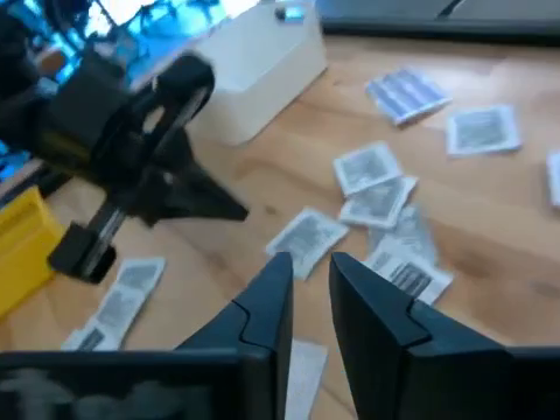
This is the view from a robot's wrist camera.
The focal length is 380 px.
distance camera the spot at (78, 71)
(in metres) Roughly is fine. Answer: In camera coordinates, the spot at (78, 71) has a depth of 0.22 metres.
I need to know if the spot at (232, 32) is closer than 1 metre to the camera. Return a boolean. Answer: true
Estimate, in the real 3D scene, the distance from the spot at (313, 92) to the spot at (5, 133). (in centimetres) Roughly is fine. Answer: The 3D distance between the spot at (313, 92) and the spot at (5, 133) comes to 32 centimetres.
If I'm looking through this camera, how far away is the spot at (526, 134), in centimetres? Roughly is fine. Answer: The depth of the spot at (526, 134) is 30 centimetres.
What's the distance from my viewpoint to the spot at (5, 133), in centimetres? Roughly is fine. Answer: The spot at (5, 133) has a depth from the camera of 25 centimetres.
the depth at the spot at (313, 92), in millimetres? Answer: The estimated depth of the spot at (313, 92) from the camera is 462 millimetres.
